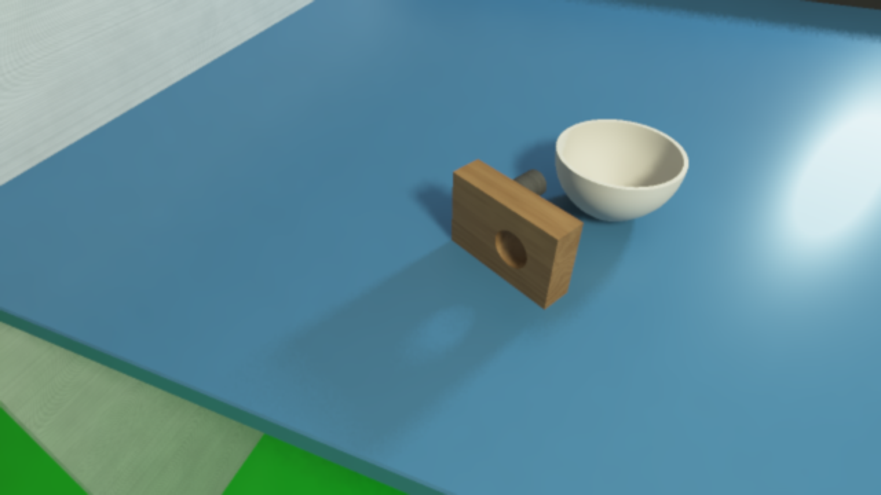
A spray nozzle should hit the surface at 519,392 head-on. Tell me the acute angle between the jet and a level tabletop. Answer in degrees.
90

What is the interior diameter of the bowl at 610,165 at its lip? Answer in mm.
124

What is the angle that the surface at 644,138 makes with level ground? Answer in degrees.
84

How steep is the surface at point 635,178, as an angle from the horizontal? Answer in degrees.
49

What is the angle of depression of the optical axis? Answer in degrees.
43

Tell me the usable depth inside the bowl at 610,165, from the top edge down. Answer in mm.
67

